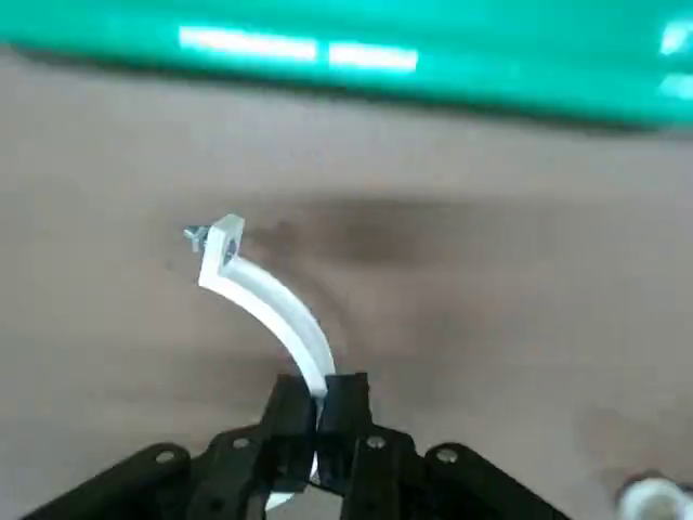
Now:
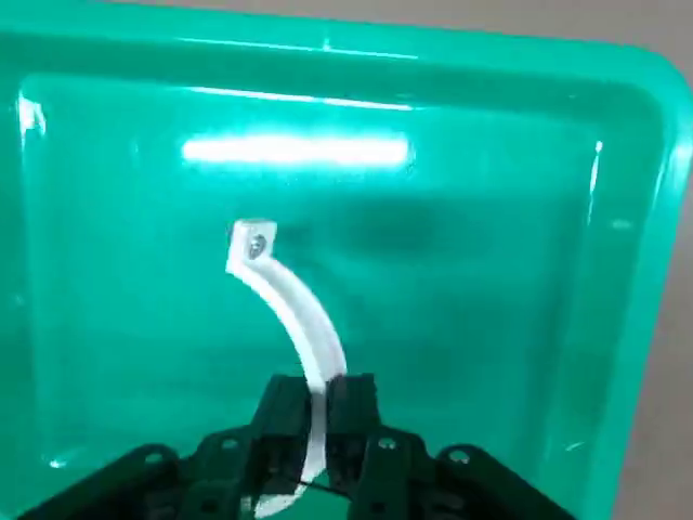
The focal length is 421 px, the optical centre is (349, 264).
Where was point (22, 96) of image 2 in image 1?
out of view
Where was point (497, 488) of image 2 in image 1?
on the gripper
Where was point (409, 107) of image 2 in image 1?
out of view
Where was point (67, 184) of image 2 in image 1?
out of view
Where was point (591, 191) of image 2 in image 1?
out of view
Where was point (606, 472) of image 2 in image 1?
out of view
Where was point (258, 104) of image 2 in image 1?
out of view
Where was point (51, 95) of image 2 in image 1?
out of view
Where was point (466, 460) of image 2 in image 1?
on the gripper
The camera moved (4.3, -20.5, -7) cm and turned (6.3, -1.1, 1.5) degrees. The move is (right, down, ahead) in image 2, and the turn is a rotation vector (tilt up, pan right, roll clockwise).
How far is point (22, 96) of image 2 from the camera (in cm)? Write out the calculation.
Match in image 1: out of view, so can't triangulate
Depth ≈ 20.3 cm
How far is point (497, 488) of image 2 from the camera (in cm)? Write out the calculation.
Match in image 1: it moves with the camera, so can't triangulate
Depth ≈ 8.9 cm
